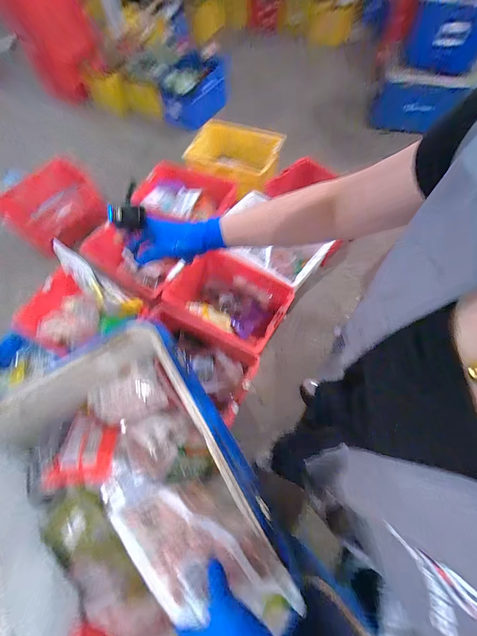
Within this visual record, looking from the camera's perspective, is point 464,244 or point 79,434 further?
point 79,434

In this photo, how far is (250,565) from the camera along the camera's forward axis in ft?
1.222

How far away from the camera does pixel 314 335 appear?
1.528 m

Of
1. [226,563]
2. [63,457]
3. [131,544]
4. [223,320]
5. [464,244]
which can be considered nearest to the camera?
[464,244]

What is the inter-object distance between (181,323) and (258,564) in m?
1.040

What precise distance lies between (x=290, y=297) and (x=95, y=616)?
122.7cm

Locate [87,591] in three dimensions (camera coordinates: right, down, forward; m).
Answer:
(-0.354, 0.641, 0.600)

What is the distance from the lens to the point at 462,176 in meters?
0.194

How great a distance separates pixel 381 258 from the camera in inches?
68.28

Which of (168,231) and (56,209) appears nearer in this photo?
(168,231)

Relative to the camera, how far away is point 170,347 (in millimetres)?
596

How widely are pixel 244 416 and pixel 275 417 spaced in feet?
0.551

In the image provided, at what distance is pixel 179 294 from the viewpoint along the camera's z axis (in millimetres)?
1514

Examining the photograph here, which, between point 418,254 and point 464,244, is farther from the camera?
point 418,254

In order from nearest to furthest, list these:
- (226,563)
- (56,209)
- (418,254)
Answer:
(418,254)
(226,563)
(56,209)

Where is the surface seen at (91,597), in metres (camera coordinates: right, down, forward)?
(-0.340, 0.645, 0.591)

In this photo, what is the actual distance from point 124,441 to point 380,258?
179.8 cm

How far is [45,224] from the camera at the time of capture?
5.872ft

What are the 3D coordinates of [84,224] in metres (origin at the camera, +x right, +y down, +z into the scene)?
(-1.122, -0.681, 1.864)

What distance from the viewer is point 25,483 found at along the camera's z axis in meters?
0.633

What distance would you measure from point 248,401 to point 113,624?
2.806 feet

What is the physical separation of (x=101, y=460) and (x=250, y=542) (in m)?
0.420

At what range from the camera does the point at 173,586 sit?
34.1cm
